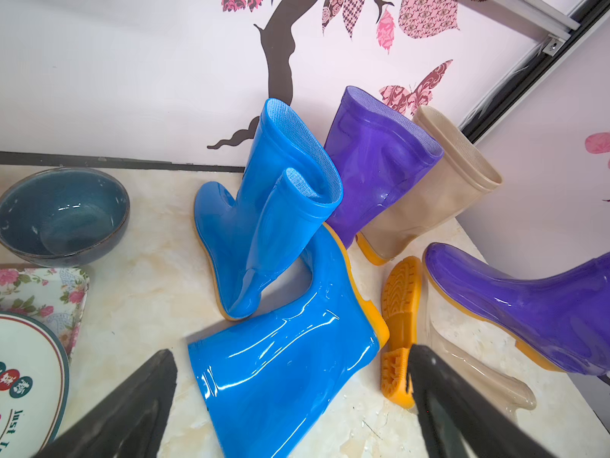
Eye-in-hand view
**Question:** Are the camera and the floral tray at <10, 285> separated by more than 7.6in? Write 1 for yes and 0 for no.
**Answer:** 1

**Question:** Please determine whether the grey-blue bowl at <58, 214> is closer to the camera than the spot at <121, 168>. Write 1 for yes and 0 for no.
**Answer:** 1

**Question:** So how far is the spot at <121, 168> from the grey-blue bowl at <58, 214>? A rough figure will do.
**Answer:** 5in

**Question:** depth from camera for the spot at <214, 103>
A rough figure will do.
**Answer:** 18in

